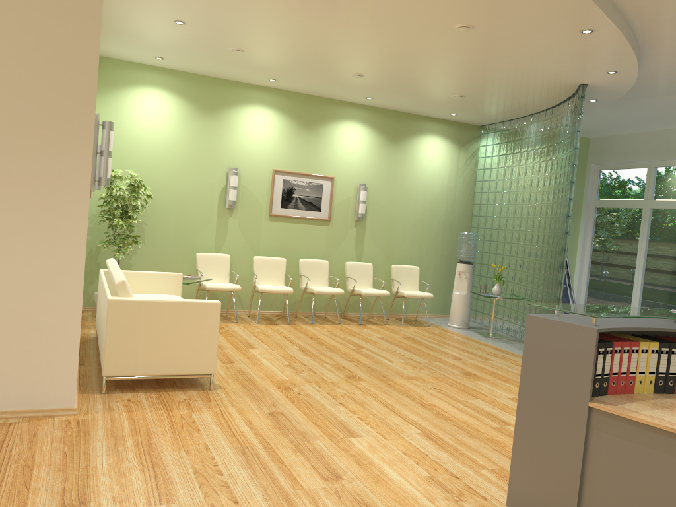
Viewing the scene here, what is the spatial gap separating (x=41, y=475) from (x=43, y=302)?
1222mm

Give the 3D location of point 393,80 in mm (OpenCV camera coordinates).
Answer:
(708, -2218, 7523)

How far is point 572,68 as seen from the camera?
6.28 meters

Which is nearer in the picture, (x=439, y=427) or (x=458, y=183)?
(x=439, y=427)

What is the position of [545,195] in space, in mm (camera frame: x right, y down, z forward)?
(2896, -815, 8166)

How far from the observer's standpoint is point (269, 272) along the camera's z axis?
28.0ft

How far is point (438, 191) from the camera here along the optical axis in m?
9.86

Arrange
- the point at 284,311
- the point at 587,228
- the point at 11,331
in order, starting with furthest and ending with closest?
the point at 587,228 > the point at 284,311 > the point at 11,331

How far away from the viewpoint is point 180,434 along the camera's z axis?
3.84 metres

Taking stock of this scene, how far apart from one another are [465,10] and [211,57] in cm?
347

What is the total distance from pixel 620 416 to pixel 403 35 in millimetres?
4180

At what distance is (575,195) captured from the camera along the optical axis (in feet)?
36.4

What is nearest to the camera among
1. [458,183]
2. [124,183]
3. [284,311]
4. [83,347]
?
[83,347]

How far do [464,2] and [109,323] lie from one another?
3797 millimetres

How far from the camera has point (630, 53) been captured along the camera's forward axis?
5.62 metres

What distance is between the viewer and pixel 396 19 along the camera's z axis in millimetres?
5291

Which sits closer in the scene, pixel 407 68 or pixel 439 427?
pixel 439 427

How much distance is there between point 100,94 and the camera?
766 cm

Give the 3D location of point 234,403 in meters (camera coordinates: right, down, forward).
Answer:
(-0.81, 1.17, 4.58)

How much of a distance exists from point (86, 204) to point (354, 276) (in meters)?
5.58

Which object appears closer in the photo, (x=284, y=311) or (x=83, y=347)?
(x=83, y=347)

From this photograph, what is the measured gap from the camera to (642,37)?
220 inches

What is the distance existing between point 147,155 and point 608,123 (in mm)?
7266
